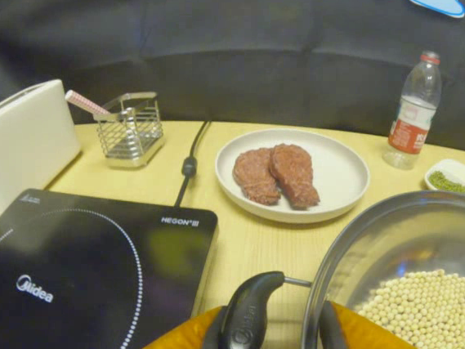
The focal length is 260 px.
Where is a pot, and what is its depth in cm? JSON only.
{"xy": [431, 230], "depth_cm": 22.1}
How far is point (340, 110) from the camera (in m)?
0.507
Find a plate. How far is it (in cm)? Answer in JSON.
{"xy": [341, 168], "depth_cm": 39.3}
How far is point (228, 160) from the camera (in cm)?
38.1
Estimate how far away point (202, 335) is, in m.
0.110
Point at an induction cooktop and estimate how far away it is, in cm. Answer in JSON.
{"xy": [83, 275], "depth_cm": 16.5}
